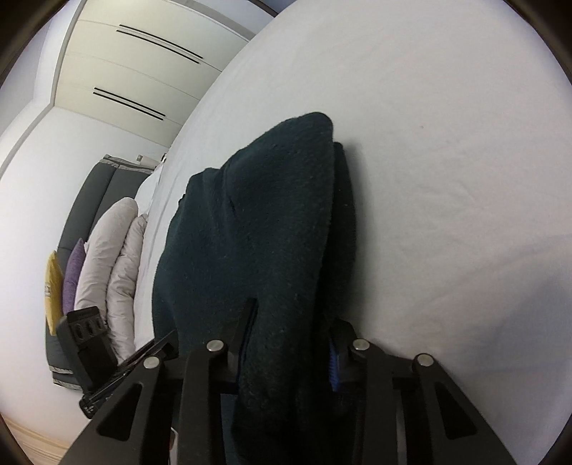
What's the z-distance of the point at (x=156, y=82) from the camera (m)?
1.53 meters

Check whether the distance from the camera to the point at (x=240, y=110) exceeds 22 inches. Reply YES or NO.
NO

